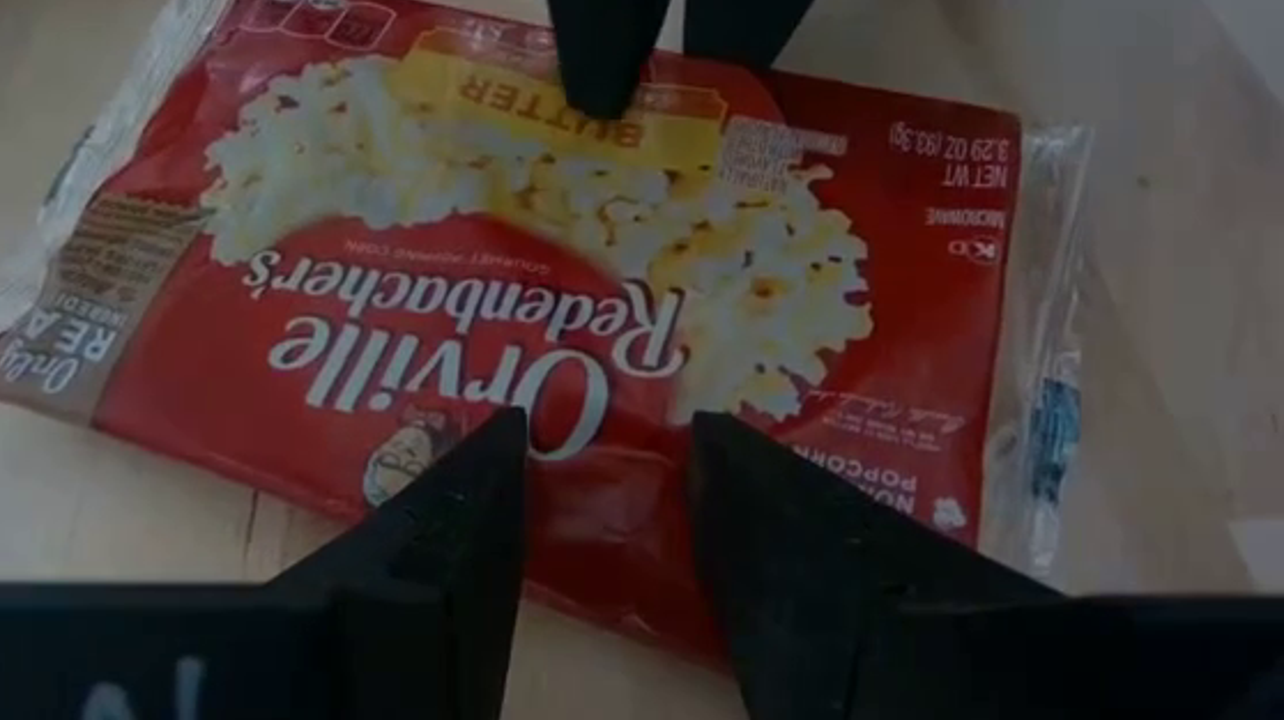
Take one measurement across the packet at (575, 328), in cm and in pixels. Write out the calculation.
True size: about 17.5 cm
Opposite edges: (41, 222), (1074, 428)
Size in pixels = sqrt((1074 - 41)^2 + (428 - 222)^2) = 1053 px
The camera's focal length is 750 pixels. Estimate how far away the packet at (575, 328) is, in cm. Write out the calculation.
Distance = focal length * true size / size in pixels = 750 * 17.5 / 1053 = 12.5 cm
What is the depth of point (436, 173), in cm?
12.6
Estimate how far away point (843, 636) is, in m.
0.064
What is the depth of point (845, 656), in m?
0.064
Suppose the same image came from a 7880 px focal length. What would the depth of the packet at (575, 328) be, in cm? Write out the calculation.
Distance = focal length * true size / size in pixels = 7880 * 17.5 / 1053 = 131.0 cm
